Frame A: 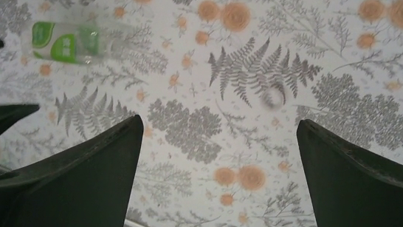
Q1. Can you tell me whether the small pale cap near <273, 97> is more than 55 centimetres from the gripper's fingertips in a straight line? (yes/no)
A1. No.

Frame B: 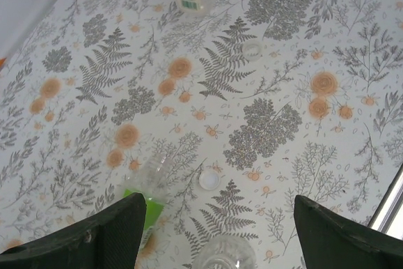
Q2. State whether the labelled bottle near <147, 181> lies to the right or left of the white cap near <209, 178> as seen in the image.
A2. Left.

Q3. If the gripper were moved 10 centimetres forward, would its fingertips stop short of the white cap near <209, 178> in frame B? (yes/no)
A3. Yes.

